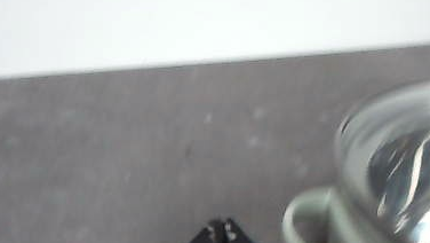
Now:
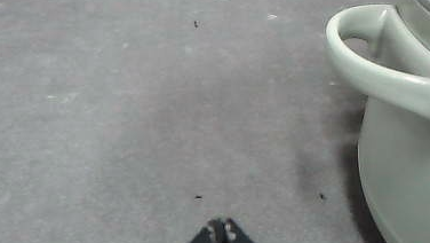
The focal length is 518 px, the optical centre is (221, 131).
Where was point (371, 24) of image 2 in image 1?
[318, 208]
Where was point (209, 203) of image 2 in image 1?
out of view
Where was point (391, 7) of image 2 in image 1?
[334, 188]
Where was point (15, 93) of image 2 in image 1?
[35, 231]
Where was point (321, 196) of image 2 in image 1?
out of view
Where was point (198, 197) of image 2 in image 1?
out of view
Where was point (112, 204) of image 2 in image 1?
out of view
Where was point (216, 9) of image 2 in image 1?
[205, 136]
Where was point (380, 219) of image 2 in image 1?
out of view
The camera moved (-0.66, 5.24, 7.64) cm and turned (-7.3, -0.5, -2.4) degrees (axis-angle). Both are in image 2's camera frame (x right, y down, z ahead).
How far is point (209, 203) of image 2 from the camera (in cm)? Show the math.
Match in image 1: out of view, so can't triangulate
Depth by eye ≈ 29.5 cm
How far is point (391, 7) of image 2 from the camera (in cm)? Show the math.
Match in image 1: (334, 188)
Lens distortion: small
Without the rotation = (334, 188) rotated by (7.3, 0.5, 2.4) degrees = (337, 127)
Parallax in y = 127 − 7 = 120 px
Pixels from centre = 127 − 131 = -4 px
Depth = (focal length × move down − pixels from centre × move ahead) ÷ parallax = (518 × 5.24 − (-4) × 7.64) ÷ 120 = (2714.32 − (-30.56)) ÷ 120 = 2744.88 ÷ 120 = 22.9 cm
